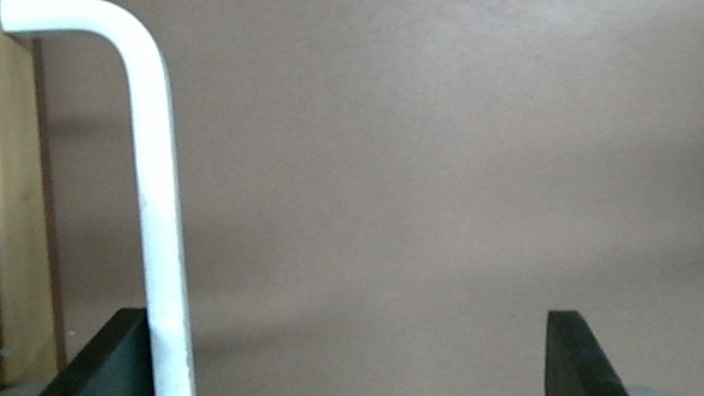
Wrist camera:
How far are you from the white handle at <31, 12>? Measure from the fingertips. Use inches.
4.2 inches.

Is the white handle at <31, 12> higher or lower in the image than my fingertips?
Higher.

